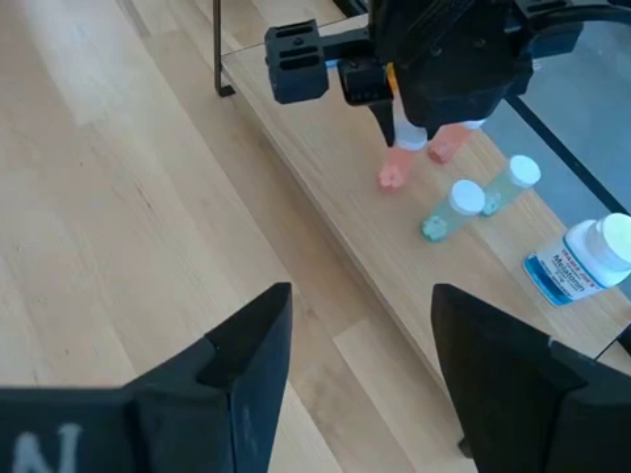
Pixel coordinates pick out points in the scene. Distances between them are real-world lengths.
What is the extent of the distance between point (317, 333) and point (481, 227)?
0.562ft

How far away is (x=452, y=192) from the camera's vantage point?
0.307 m

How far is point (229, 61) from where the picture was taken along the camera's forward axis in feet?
1.307

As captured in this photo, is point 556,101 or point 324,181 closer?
point 324,181

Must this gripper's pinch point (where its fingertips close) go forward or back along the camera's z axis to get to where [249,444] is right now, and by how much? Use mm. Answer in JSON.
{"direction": "back", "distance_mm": 42}

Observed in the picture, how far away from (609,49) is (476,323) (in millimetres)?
2599

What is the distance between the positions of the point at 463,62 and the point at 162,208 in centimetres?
27.6

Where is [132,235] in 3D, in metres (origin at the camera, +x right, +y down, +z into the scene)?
(-0.154, -0.001, 0.359)

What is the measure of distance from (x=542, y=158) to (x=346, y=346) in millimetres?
1619

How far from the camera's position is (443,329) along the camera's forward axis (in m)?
0.097

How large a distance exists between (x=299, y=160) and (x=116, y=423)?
34.4 centimetres

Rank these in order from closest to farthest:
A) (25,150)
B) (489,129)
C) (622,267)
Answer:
(622,267), (25,150), (489,129)

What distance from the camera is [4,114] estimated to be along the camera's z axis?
38.3 cm

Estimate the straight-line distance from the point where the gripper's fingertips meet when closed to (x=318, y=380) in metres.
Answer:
0.249

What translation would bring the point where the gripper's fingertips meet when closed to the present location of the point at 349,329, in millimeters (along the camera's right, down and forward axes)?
(16, 60, 251)

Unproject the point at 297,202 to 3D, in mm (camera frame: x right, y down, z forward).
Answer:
(-16, -32, 402)

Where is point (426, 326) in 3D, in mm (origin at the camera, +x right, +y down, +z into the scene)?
(86, 69, 327)

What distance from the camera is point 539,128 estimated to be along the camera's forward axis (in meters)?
1.729

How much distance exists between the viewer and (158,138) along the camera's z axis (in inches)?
15.86

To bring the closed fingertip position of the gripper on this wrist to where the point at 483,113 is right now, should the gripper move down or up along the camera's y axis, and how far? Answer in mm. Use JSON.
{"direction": "up", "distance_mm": 79}

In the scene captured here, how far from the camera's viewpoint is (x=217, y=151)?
40.9cm

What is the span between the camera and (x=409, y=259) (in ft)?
1.144

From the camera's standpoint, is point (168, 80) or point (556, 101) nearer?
point (168, 80)

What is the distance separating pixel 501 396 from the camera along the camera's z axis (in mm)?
73

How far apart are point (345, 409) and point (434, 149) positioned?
239 millimetres

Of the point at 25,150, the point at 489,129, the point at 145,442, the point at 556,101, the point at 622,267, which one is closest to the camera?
the point at 145,442

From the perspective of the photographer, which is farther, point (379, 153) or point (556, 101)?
point (556, 101)
